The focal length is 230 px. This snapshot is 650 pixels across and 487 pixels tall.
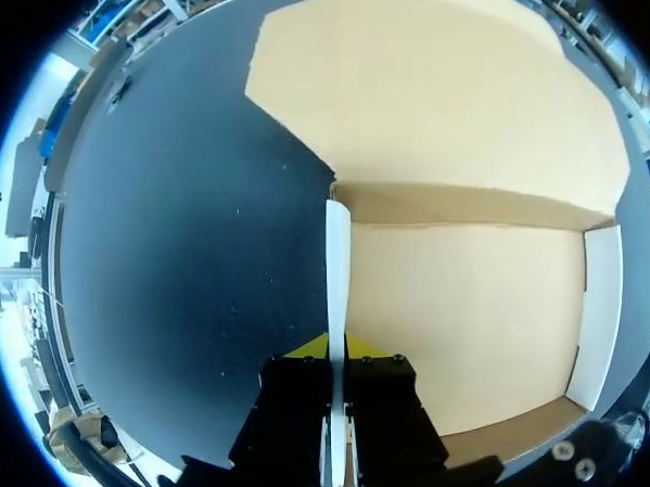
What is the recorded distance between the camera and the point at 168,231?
142mm

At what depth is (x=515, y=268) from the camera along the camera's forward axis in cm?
9.9

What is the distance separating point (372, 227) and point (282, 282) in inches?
2.24

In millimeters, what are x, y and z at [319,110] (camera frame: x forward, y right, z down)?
(127, -4, -84)

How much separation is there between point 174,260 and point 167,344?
0.067 metres

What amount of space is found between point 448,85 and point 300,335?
0.633 feet

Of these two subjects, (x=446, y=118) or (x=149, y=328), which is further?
(x=149, y=328)

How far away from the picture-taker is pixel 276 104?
0.136 m

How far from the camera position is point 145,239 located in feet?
0.481

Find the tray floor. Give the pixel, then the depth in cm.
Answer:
[469,323], 10.3 cm

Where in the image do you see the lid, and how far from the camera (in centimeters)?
(446, 106), 11.4 centimeters

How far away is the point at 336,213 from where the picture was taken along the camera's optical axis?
0.096m

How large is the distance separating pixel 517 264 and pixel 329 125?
0.460 ft

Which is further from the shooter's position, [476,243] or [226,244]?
[226,244]

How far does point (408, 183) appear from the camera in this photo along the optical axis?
113 mm

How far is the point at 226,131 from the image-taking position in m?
0.142

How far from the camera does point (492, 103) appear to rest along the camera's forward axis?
107 millimetres

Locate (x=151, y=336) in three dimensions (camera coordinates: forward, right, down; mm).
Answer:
(137, -146, 74)
